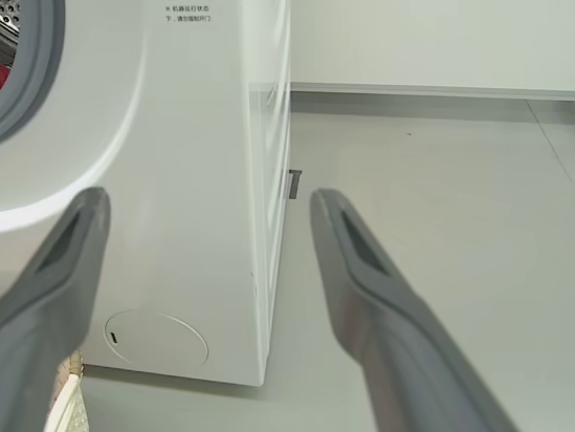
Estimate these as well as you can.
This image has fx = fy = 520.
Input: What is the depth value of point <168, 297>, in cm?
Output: about 47.7 cm
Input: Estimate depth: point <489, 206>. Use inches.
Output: about 34.1 in
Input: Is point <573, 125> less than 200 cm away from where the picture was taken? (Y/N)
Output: Y
